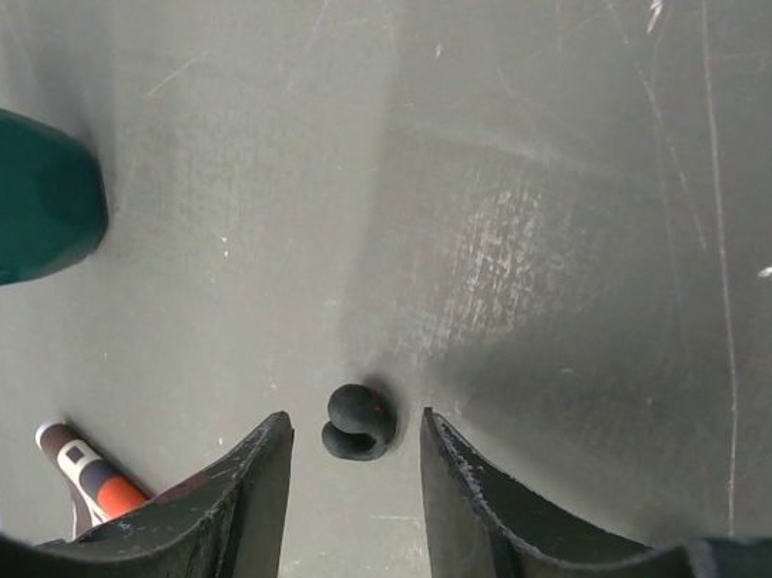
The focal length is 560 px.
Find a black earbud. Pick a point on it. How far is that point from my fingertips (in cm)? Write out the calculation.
Where the fingertips would meet: at (356, 422), depth ≈ 14.9 cm
Black earbud: at (359, 433), depth ≈ 17.1 cm
Ahead = object depth − fingertip depth = 17.1 − 14.9 = 2.2 cm
Right of the fingertips ≈ 0.1 cm
Down from the fingertips ≈ 0.7 cm
Total distance = √(ahead² + right² + down²) = √(2.2² + 0.1² + 0.7²) = 2.3 cm
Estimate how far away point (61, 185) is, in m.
0.243
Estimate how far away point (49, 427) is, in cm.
35.4
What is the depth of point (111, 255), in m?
0.271
